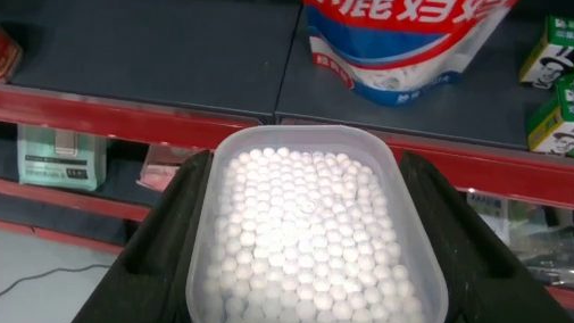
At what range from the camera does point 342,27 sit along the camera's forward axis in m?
0.264

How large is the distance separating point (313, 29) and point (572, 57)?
0.186 metres

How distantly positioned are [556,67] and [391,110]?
12.1cm

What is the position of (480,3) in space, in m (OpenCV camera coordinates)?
(0.118, -0.096, 0.235)

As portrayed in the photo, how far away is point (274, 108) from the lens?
12.26 inches

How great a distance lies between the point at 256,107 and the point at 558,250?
0.575 m

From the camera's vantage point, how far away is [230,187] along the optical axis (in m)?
0.114

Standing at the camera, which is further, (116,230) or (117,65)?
(116,230)

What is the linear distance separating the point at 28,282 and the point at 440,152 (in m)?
1.396

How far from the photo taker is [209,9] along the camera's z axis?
37.0cm

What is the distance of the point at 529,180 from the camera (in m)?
0.287

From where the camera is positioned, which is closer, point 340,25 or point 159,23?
point 340,25

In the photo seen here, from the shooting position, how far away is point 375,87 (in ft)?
0.957

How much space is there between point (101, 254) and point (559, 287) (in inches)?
49.03

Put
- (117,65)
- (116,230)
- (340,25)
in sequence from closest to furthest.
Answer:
(340,25) < (117,65) < (116,230)

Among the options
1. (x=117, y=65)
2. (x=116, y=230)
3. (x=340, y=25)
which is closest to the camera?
(x=340, y=25)

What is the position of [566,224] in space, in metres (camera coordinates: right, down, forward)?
(0.453, 0.103, 0.611)

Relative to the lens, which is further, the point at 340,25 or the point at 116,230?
the point at 116,230

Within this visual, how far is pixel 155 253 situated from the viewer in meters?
0.085

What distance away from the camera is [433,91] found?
1.012 ft

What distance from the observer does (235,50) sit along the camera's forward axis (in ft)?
1.127

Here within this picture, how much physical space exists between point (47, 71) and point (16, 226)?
1059 millimetres

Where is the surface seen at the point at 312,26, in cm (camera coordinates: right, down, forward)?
(1.9, -10.3, 29.1)
